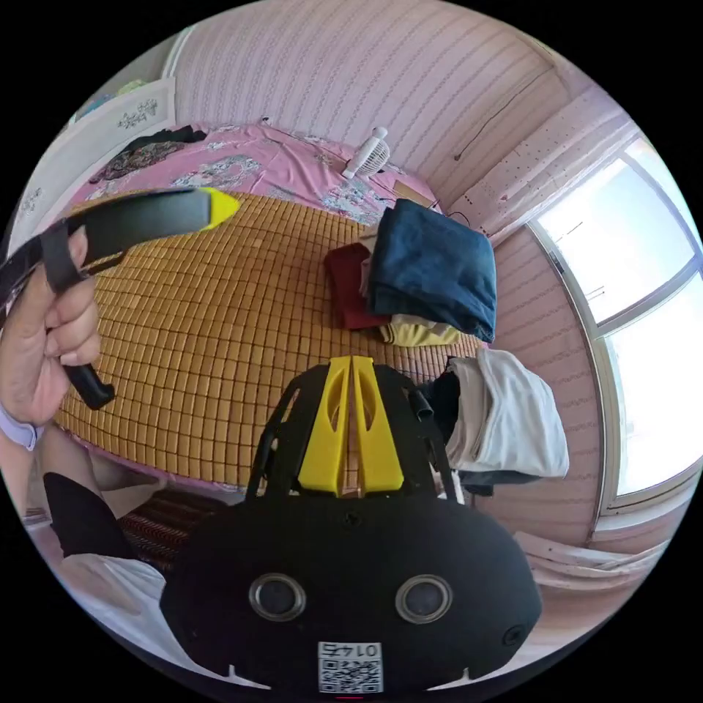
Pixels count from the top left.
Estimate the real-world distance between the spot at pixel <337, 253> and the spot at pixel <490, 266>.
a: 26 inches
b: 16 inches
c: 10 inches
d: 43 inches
b
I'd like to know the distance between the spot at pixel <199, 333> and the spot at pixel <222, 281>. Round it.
6 inches
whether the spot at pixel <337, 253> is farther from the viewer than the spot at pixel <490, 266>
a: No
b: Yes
b
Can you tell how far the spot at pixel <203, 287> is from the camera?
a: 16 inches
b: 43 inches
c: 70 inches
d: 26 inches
a
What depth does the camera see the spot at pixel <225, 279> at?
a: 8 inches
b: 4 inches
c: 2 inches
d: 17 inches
d
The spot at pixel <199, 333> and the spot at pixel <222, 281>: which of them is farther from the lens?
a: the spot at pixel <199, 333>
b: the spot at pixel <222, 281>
b
